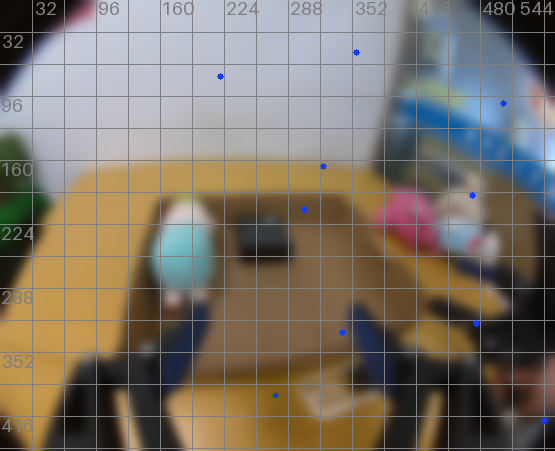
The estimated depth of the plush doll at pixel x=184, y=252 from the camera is 266 mm.
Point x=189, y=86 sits 676 mm from the camera.
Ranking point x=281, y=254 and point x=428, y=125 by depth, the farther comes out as point x=428, y=125.
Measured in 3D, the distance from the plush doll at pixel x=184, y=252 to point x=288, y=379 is 211 mm.
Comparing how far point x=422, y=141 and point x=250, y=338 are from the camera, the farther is point x=422, y=141.
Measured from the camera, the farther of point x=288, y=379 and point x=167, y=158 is point x=167, y=158.
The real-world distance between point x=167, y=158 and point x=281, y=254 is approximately 696 mm.
